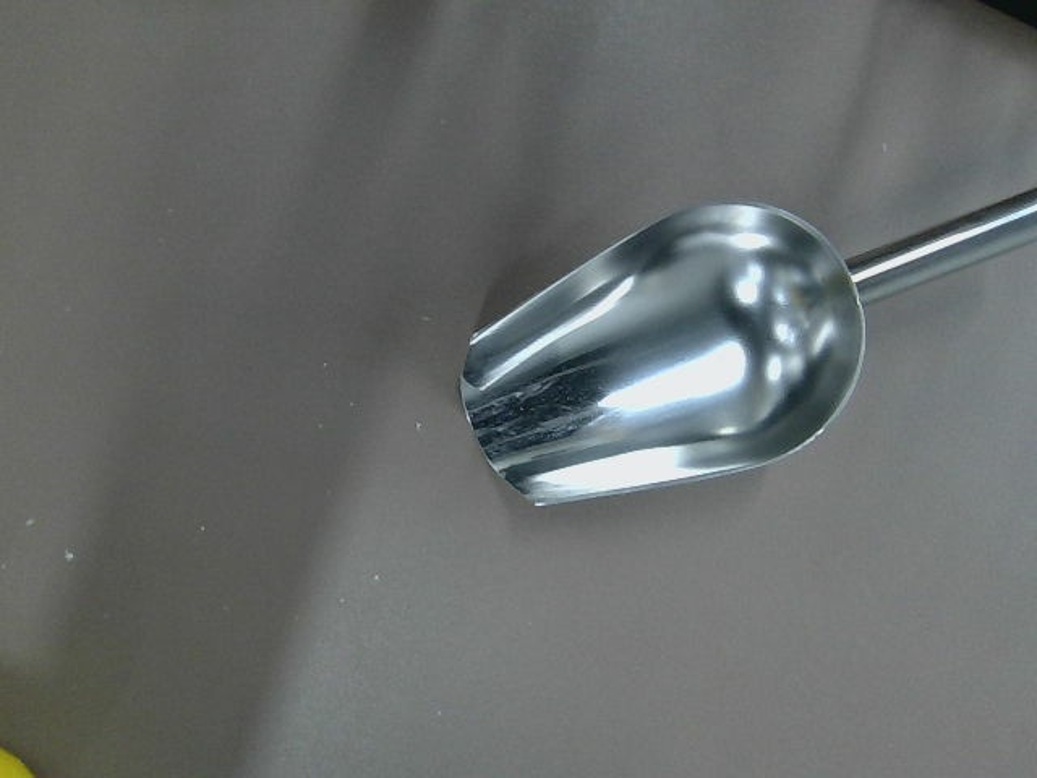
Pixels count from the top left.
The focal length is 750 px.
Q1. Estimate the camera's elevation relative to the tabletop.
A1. The camera is at 30.1 cm.

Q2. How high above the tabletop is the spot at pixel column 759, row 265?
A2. It's 3.0 cm up.

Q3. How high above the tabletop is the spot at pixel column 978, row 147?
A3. Its height is 0.0 cm.

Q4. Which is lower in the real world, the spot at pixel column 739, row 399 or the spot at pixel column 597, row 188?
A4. It's the spot at pixel column 597, row 188.

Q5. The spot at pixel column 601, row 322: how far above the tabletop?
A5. Its height is 1.7 cm.

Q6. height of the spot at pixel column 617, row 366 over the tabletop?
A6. Its height is 1.6 cm.

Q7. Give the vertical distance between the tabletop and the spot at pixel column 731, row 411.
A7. Its height is 2.1 cm.

